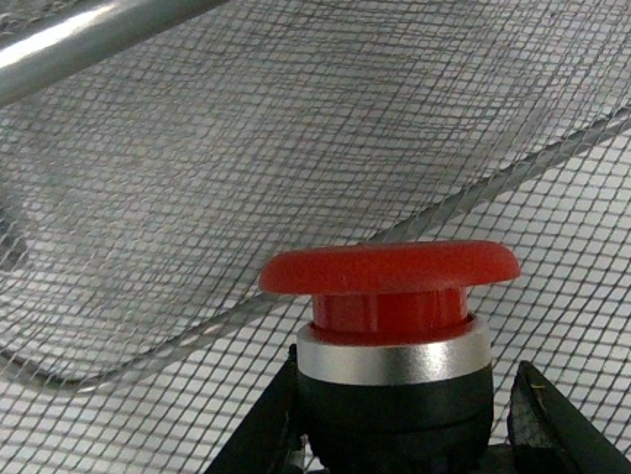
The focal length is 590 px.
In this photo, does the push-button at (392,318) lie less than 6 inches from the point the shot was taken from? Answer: Yes.
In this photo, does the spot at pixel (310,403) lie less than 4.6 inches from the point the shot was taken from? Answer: Yes.
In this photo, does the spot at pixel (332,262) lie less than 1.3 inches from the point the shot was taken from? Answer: No.
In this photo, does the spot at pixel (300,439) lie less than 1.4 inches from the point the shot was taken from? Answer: No.
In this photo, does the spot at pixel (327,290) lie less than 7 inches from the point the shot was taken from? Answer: Yes.
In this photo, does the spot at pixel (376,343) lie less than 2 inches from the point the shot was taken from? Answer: No.
